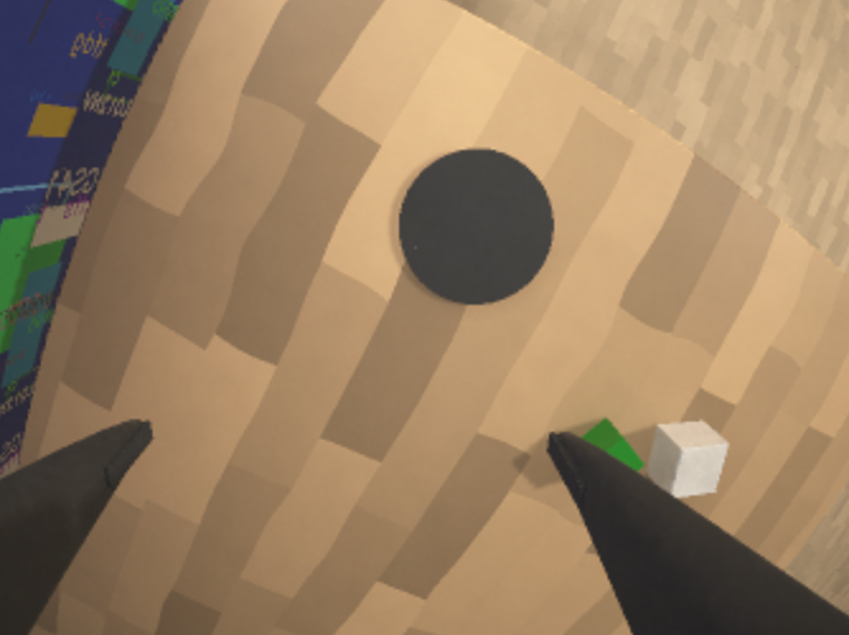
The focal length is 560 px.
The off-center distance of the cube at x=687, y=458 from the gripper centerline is 20.9 centimeters to the right.
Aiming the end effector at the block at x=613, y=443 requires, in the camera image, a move down.
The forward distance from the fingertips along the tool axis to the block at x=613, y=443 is 16.9 centimeters.
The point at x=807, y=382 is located 41.2 centimeters from the end effector's fingertips.
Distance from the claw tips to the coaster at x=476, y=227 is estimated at 20.7 centimeters.
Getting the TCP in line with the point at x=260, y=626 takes 9.8 centimeters to the left and 29.3 centimeters down.
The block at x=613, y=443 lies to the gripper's right.
